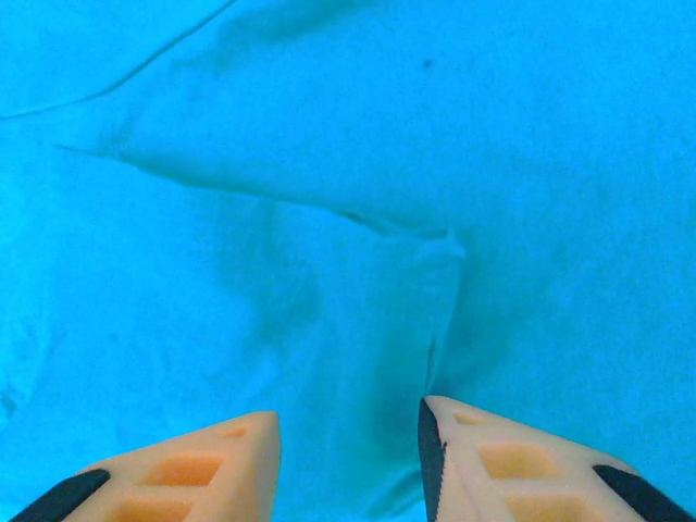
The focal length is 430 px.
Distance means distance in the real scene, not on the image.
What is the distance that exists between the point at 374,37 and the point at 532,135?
0.054 meters

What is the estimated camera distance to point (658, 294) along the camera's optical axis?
112 millimetres

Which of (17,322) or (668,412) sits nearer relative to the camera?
(668,412)

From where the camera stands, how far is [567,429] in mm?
120

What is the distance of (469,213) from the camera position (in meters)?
0.123

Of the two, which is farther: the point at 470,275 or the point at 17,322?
the point at 17,322

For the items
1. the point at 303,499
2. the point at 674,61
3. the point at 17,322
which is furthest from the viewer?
the point at 17,322

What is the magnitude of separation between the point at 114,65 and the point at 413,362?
5.64 inches

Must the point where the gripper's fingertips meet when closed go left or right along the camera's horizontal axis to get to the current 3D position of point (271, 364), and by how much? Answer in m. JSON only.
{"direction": "left", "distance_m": 0.024}

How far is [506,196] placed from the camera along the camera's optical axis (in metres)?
0.120

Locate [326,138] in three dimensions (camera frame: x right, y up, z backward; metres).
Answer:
(-0.005, 0.038, -0.133)

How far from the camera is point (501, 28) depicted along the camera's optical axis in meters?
0.117

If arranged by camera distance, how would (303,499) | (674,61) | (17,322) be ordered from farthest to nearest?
(17,322), (303,499), (674,61)

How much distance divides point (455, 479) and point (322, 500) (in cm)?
8.3

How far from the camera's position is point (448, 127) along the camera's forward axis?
0.404 feet

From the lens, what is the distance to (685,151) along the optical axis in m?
0.108

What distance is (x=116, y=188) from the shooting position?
0.148 m

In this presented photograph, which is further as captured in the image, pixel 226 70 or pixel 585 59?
pixel 226 70

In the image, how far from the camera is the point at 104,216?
15.0 centimetres

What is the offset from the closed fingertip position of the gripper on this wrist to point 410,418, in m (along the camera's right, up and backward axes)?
(0.019, -0.012, -0.033)

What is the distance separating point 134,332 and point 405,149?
11.1cm

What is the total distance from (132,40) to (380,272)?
0.118 m

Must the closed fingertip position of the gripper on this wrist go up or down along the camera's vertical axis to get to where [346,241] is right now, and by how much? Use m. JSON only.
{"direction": "up", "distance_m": 0.041}

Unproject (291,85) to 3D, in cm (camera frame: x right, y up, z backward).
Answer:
(-1.6, 5.6, -13.4)

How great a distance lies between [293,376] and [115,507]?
0.257 feet

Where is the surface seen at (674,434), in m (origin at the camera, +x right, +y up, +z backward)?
(0.089, -0.046, -0.113)

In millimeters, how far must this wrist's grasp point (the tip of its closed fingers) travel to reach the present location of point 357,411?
37
